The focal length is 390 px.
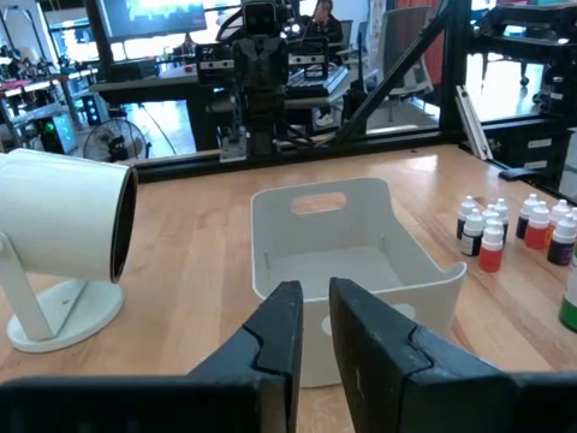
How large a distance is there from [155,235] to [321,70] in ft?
1.133

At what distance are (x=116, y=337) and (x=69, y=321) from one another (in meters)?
0.050

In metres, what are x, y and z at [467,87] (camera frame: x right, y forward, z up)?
(0.326, 0.722, 0.236)

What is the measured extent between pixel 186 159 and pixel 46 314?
1.565ft

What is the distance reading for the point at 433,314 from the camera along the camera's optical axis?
0.806 ft

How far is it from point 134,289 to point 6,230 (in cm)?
15.2

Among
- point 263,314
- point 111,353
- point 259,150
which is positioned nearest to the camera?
point 263,314

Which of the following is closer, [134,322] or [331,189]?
[134,322]

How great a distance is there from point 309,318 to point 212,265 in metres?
0.227

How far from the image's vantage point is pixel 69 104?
429.7cm

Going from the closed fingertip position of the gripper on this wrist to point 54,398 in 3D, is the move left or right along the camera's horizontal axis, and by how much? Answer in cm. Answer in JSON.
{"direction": "left", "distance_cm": 2.8}

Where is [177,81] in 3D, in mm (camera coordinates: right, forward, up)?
(-330, 1145, 400)

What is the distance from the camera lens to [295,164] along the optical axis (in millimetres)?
745

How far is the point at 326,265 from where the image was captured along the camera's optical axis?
1.349 ft

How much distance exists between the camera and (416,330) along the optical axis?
0.074 m

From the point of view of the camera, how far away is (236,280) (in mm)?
406

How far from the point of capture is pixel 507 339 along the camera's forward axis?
0.972 feet

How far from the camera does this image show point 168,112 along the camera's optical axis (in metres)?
3.197

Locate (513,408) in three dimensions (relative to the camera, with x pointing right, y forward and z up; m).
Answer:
(0.021, 0.037, -0.018)

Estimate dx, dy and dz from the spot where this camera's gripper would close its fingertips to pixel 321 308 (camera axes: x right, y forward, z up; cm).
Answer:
(1.3, 12.2, -3.4)

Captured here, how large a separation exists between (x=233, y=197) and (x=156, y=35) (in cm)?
87.4

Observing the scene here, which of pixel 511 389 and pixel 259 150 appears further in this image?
pixel 259 150

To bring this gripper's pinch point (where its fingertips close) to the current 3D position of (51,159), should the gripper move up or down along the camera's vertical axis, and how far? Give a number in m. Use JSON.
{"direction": "up", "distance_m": 0.068}

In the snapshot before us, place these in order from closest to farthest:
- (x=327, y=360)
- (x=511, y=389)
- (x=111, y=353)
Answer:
(x=511, y=389), (x=327, y=360), (x=111, y=353)

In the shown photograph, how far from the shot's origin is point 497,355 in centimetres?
28.4

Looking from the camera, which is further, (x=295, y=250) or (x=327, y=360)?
(x=295, y=250)

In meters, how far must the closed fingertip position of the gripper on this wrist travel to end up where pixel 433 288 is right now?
0.148
